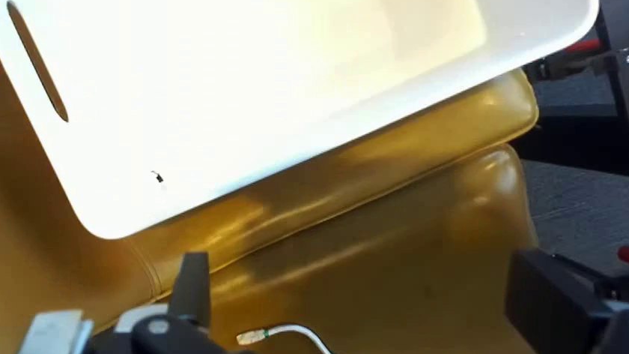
How much depth separates the spot at pixel (35, 345) from the spot at pixel (339, 132)? Answer in mm. A rough figure will do. Leave out the unit.
308
How much depth separates the spot at pixel (455, 195) from the spot at pixel (586, 157)? Answer in mm. A rough figure will do. Leave out the unit.
241
How much depth separates the spot at pixel (24, 232) from the spot at pixel (236, 265)? Answer in mm. A rough figure will do. Leave out the unit.
158
The spot at pixel (317, 158) is how far from the camera? Answer in mm. A rough figure will do. Leave out the unit.
539
